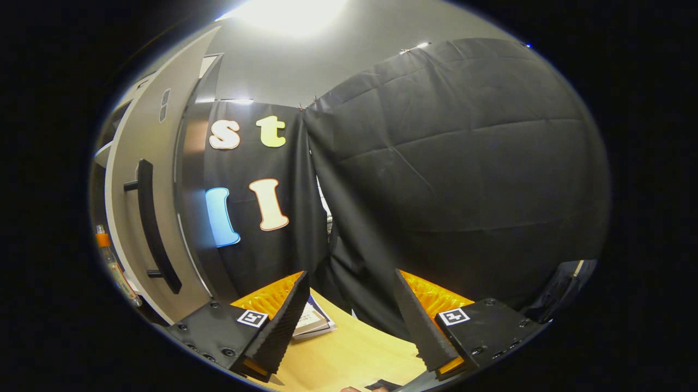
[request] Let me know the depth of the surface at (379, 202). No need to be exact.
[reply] ~71 centimeters.
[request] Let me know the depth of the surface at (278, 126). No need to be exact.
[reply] ~99 centimeters.
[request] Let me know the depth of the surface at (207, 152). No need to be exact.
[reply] ~60 centimeters.
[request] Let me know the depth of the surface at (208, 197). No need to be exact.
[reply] ~56 centimeters.
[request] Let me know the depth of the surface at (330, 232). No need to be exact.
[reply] ~106 centimeters.
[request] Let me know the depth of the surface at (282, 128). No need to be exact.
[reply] ~101 centimeters.
